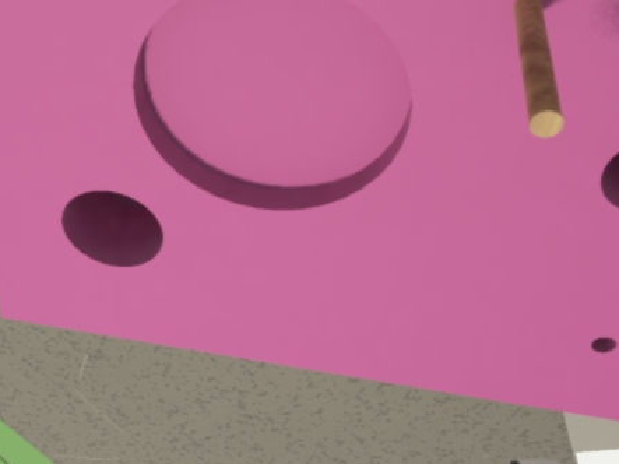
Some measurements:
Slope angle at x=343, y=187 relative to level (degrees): 89°
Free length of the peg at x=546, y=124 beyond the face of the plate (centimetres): 3.4 centimeters
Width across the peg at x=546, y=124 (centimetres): 0.5 centimeters
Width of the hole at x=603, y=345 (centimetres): 0.6 centimeters
